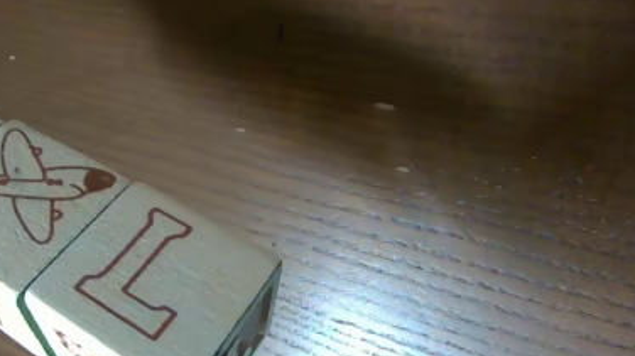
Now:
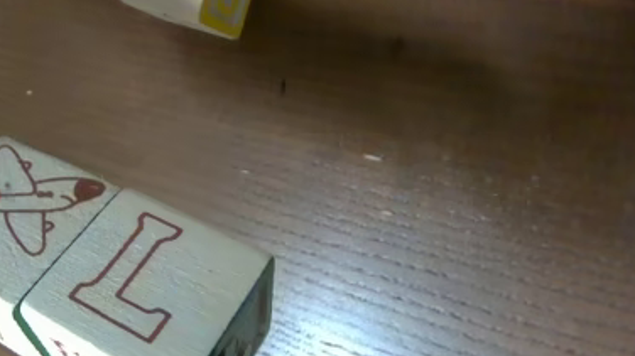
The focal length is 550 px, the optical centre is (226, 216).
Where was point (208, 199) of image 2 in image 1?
[202, 164]
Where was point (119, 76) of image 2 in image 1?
[102, 33]
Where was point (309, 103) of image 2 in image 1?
[310, 47]
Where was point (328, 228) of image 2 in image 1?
[336, 190]
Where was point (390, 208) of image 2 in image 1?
[407, 163]
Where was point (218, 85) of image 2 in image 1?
[208, 34]
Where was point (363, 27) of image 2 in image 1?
out of view
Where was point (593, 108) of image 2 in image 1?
out of view
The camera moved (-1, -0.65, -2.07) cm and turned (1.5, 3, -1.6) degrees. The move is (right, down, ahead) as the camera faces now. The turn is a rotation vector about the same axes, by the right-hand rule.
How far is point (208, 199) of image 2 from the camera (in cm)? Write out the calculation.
Same point in image 1: (202, 164)
Lens distortion: small
Without the rotation = (202, 164) rotated by (-1.5, -3, 1.6) degrees = (174, 177)
Disparity in x = 174 − 208 = -34 px
Pixels from centre = 174 − 226 = -52 px
Depth = (focal length × move right − pixels from centre × move ahead) / disparity = (550 × (-1) − (-52) × (-2.07)) / (-34) = (-550 − 107.64) / (-34) = -657.64 / (-34) = 19.3 cm
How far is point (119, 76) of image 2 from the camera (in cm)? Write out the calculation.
Same point in image 1: (102, 33)
Lens distortion: small
Without the rotation = (102, 33) rotated by (-1.5, -3, 1.6) degrees = (78, 43)
Disparity in x = 78 − 119 = -41 px
Pixels from centre = 78 − 226 = -148 px
Depth = (focal length × move right − pixels from centre × move ahead) / disparity = (550 × (-1) − (-148) × (-2.07)) / (-41) = (-550 − 306.36) / (-41) = -856.36 / (-41) = 20.9 cm
